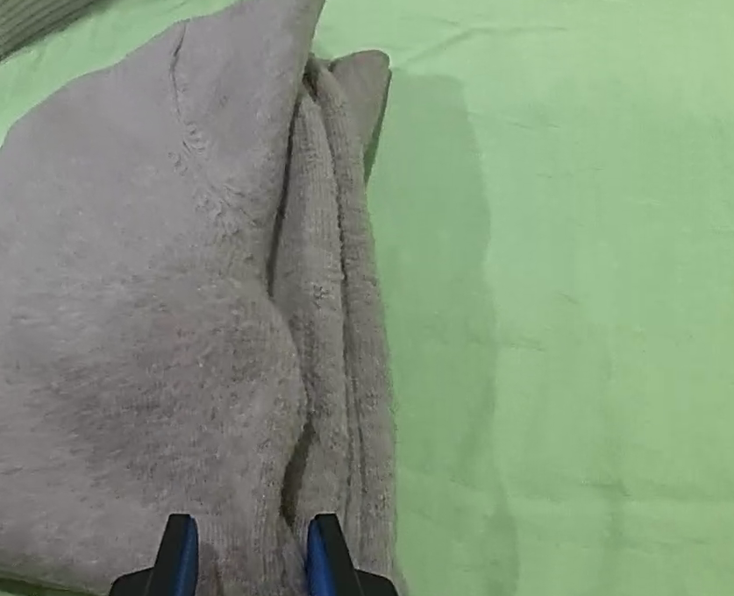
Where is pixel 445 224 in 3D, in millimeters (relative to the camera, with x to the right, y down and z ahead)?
(29, -27, 193)

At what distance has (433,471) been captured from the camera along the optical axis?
0.152 meters

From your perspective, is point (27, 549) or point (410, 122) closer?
point (27, 549)

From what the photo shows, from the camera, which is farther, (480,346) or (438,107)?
(438,107)

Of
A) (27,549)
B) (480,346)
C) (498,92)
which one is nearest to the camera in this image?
(27,549)

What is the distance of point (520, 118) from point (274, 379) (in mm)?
150

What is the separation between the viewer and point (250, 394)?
0.416 feet

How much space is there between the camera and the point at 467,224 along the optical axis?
19.1 cm

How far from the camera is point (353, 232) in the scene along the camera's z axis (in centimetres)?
17.8

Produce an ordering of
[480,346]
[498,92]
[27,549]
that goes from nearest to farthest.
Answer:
[27,549]
[480,346]
[498,92]

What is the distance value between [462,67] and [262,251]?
5.60 inches

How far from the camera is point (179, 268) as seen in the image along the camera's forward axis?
0.148 meters

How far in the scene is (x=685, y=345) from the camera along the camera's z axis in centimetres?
14.8

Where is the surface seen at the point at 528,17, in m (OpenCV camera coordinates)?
(0.086, -0.139, 0.234)

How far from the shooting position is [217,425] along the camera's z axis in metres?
0.126

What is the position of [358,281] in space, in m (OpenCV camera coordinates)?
(-0.003, -0.005, 0.169)

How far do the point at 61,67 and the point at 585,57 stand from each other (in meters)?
0.380

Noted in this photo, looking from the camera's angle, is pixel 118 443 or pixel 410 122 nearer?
pixel 118 443

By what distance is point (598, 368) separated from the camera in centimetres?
15.3

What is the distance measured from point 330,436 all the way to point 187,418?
37 mm

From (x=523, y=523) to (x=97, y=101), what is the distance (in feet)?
0.839

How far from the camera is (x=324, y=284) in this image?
152 millimetres

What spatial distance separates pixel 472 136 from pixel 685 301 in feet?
0.336
